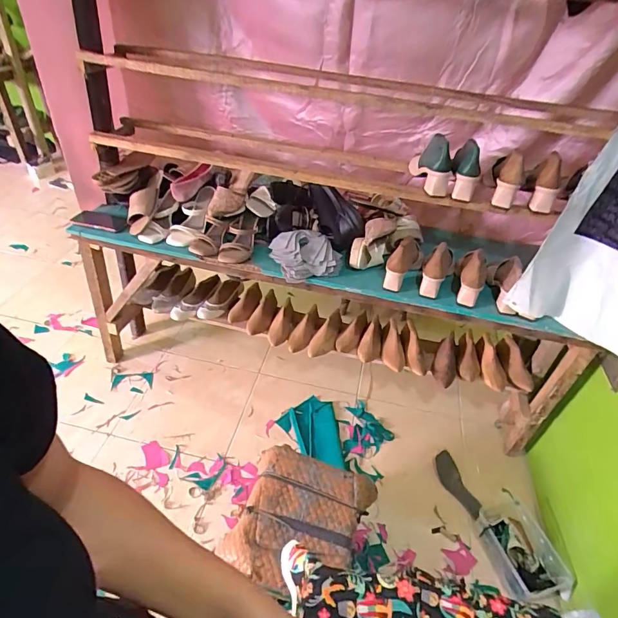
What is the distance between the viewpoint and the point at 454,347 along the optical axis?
1593 mm

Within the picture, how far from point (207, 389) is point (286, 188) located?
836 millimetres

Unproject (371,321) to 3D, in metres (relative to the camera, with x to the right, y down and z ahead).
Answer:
(0.238, 0.048, 1.587)

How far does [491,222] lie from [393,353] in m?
0.566

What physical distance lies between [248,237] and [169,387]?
764 millimetres

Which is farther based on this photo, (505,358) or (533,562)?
(505,358)

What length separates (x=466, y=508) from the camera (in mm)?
1344

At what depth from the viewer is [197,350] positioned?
1805 millimetres

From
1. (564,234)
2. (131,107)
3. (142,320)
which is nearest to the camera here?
(564,234)

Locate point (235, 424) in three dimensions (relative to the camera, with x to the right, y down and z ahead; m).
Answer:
(-0.269, 0.425, 1.538)

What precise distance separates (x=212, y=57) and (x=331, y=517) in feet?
4.195

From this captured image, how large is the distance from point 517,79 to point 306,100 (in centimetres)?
59.5

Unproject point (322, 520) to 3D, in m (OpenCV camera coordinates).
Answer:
(0.032, 0.518, 1.023)

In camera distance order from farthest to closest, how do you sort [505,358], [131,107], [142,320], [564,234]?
[142,320], [505,358], [131,107], [564,234]

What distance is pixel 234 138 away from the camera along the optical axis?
1311mm

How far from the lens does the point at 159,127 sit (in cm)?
135.3

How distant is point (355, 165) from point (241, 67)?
44.7 centimetres

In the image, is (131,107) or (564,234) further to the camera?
(131,107)

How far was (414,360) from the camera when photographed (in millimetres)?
1489

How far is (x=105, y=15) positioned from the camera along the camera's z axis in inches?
47.39

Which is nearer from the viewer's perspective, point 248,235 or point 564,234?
point 564,234

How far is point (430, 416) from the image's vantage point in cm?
161.6

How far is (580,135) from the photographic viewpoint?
1.187 meters
